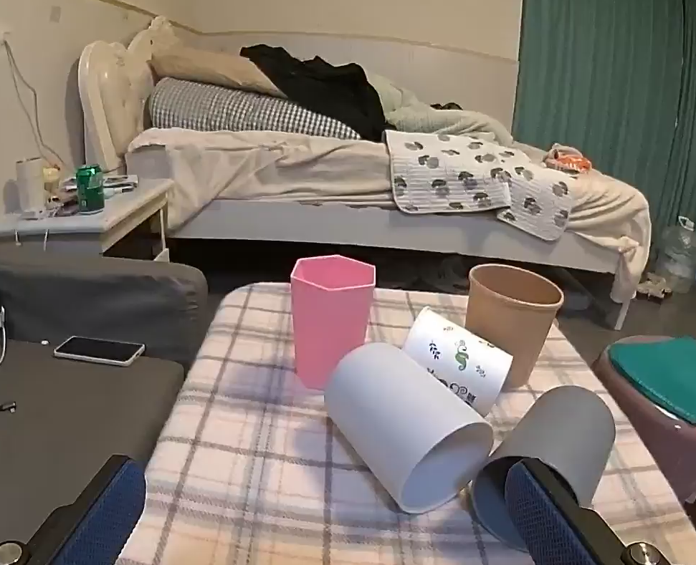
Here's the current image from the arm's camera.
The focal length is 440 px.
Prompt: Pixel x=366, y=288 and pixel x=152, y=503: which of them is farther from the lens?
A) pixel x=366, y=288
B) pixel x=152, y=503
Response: A

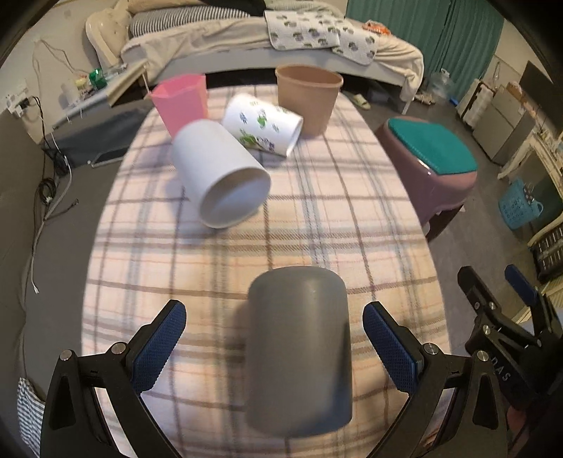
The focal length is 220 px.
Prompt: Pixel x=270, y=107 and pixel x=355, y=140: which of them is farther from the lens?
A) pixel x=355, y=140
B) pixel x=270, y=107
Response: A

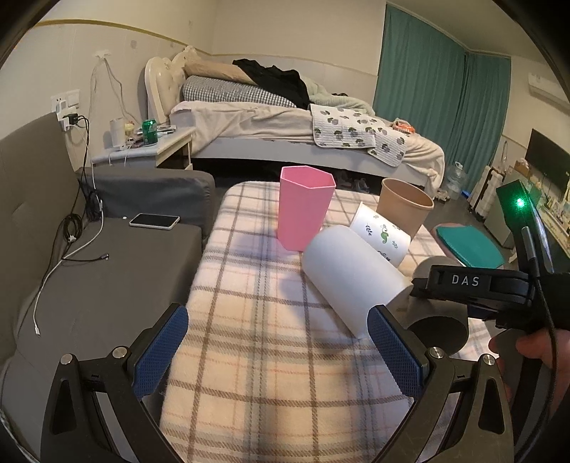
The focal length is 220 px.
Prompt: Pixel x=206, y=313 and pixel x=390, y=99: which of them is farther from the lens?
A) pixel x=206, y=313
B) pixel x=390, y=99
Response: B

